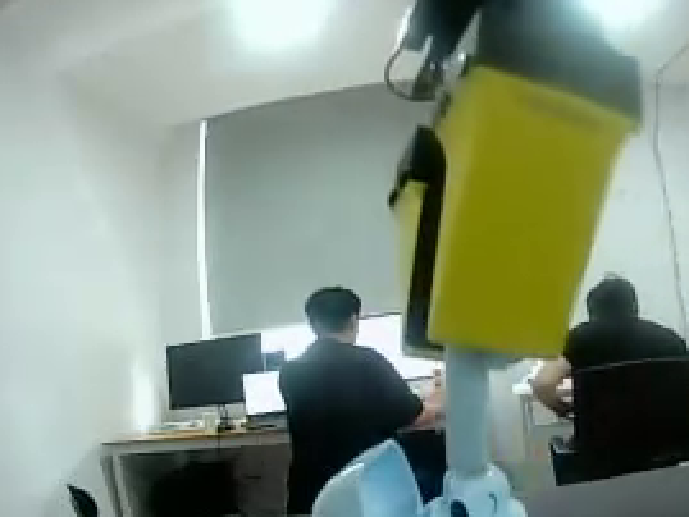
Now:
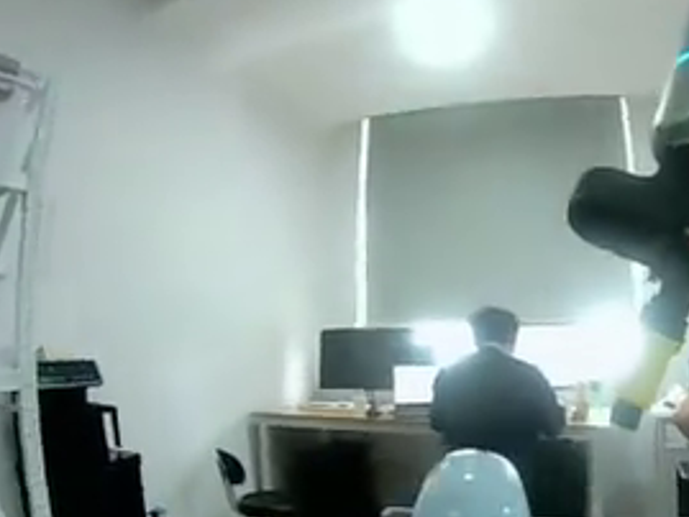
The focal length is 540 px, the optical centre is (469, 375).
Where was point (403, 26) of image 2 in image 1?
[241, 15]
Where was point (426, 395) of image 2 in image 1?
[278, 401]
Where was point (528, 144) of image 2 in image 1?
[367, 132]
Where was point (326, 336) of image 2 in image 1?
[172, 353]
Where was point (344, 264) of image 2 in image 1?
[185, 275]
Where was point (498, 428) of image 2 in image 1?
[347, 423]
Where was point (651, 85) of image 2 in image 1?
hidden
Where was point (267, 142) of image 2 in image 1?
[100, 150]
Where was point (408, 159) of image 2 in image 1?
[247, 160]
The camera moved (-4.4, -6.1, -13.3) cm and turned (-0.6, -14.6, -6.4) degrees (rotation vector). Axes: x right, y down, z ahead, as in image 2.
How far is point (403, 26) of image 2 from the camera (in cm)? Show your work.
In image 1: (241, 15)
Lens distortion: too large to triangulate
Depth ≈ 205.7 cm
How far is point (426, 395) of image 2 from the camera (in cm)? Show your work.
In image 1: (278, 401)
Lens distortion: too large to triangulate
Depth ≈ 256.3 cm
